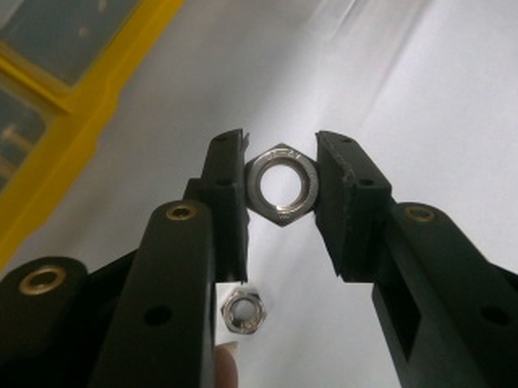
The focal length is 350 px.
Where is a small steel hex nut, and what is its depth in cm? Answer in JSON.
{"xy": [242, 325], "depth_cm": 18.3}
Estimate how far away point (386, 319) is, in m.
0.081
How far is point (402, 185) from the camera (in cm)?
19.9
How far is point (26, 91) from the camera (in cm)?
14.2
